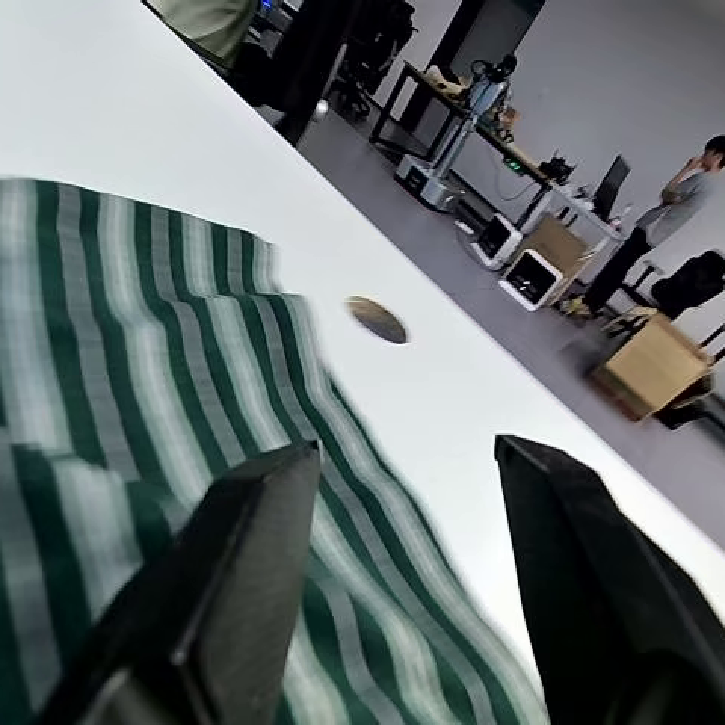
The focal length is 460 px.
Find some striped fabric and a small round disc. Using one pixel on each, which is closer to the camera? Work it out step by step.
Striped fabric: at (114, 379), depth ≈ 18.9 cm
Small round disc: at (379, 317), depth ≈ 36.7 cm
Depths: 18.9 < 36.7
Closer: striped fabric
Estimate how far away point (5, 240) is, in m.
0.194
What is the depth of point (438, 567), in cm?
22.2
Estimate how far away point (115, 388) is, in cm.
18.6
